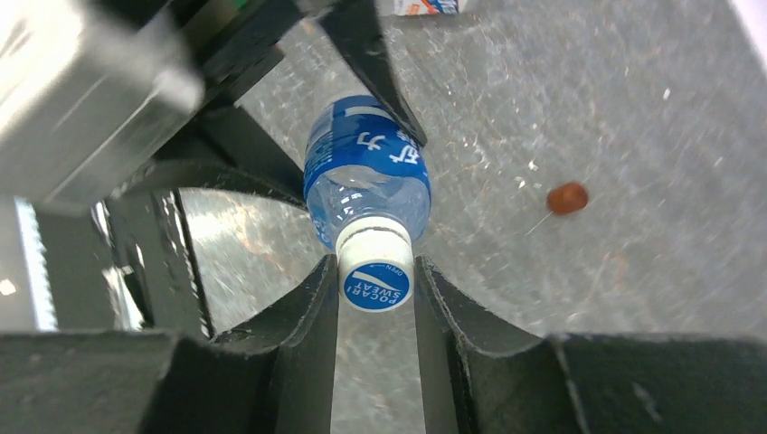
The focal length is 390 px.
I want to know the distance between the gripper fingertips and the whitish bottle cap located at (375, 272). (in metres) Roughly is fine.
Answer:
roughly 0.01 m
